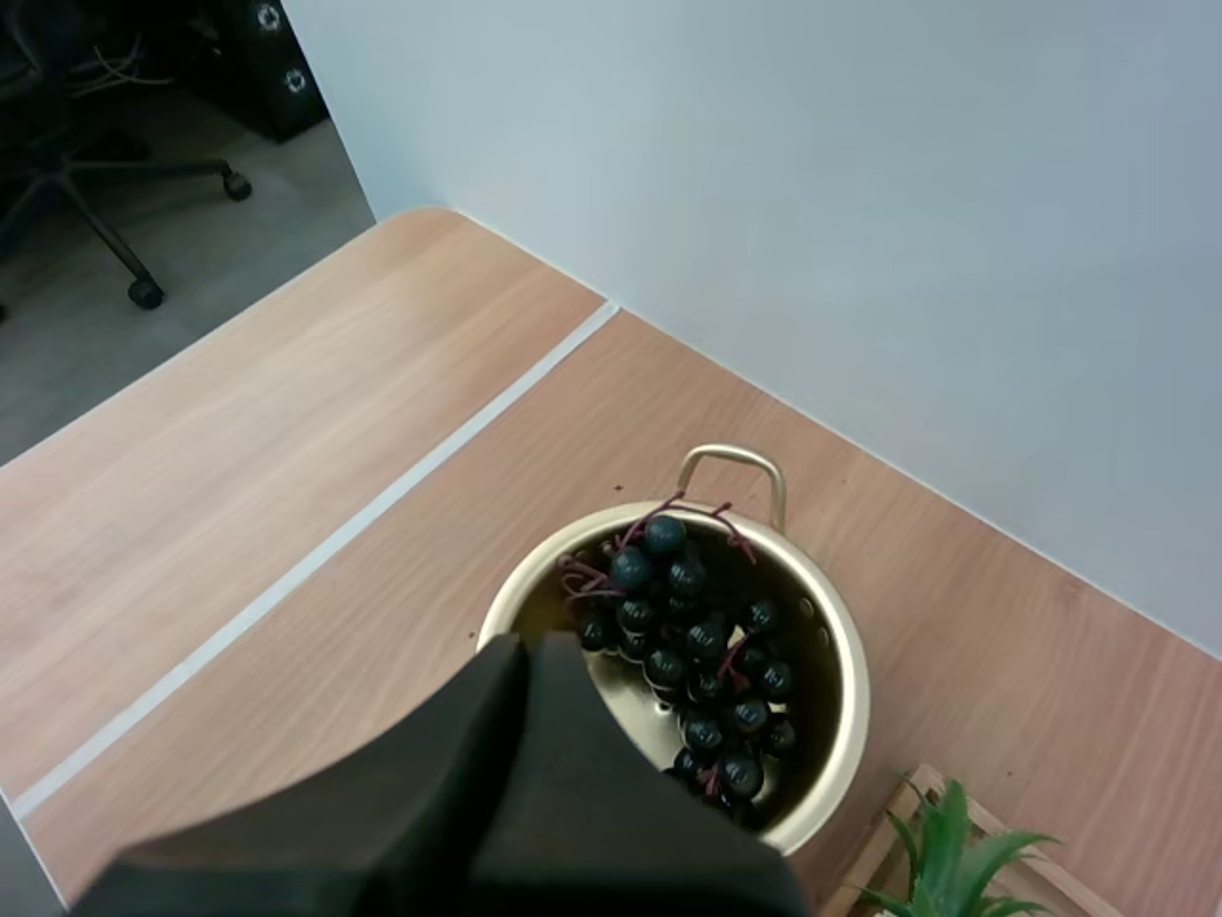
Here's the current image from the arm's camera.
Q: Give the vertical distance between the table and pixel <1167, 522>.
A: 7.0 cm
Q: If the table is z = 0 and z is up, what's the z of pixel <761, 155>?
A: 16.3 cm
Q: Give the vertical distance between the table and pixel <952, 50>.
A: 23.6 cm
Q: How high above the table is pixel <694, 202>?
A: 11.8 cm
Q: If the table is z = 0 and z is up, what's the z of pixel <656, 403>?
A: 0.0 cm
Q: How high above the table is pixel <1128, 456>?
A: 9.6 cm
